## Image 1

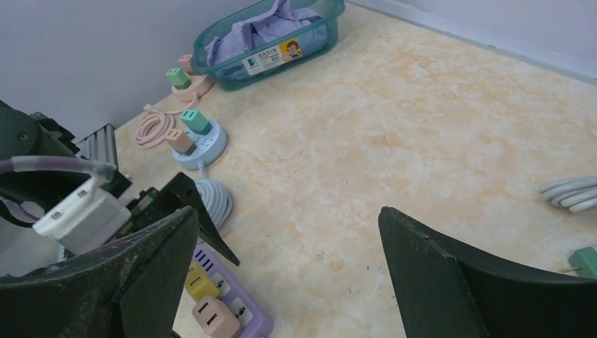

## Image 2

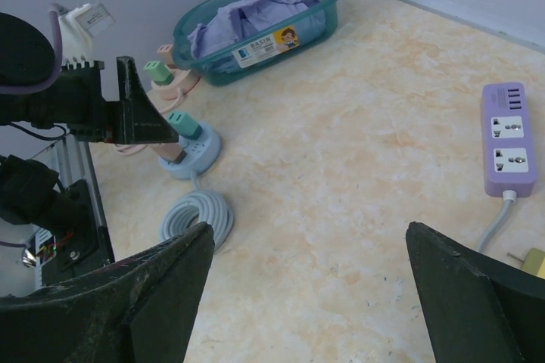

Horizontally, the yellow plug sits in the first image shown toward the left.
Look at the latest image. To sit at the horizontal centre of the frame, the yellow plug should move left.
